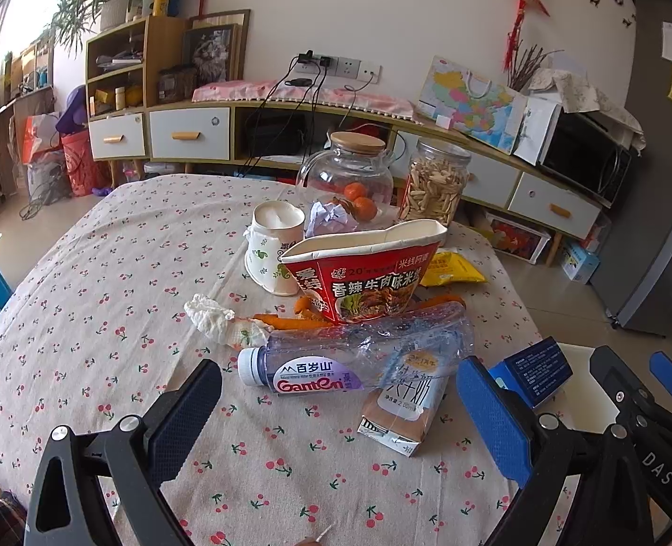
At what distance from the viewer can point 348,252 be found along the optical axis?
21.1 centimetres

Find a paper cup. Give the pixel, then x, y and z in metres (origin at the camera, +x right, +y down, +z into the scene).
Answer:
(274, 247), at (-0.059, -0.024, 0.279)

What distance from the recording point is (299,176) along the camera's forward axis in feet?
1.232

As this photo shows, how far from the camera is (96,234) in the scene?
342 millimetres

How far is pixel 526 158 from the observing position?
0.841 meters

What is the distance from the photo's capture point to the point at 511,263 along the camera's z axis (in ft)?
3.446

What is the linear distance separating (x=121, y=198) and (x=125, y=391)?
419 millimetres

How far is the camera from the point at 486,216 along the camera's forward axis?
40.54 inches

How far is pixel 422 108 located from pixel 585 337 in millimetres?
1075

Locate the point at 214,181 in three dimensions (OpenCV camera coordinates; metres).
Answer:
(-0.230, -0.175, 0.502)

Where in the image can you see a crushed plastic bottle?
(355, 358)

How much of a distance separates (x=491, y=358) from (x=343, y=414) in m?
0.176

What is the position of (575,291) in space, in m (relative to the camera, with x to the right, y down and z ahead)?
(1.074, 0.076, 0.981)

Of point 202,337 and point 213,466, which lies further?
point 202,337

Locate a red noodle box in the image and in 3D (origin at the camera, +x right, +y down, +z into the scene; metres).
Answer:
(364, 271), at (0.022, -0.001, 0.225)

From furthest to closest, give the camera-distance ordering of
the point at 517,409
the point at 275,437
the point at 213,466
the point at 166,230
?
the point at 166,230 > the point at 275,437 > the point at 213,466 > the point at 517,409

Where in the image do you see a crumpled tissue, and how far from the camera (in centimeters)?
(213, 318), 23.3 centimeters

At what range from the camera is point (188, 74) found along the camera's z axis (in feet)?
2.876

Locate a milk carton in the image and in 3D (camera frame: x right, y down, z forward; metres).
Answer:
[404, 406], at (0.050, 0.097, 0.194)

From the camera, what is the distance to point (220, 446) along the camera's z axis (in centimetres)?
17.8

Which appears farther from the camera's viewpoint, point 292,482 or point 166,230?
point 166,230

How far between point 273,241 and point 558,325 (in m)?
1.029

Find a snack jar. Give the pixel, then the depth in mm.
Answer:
(432, 184), 384 mm
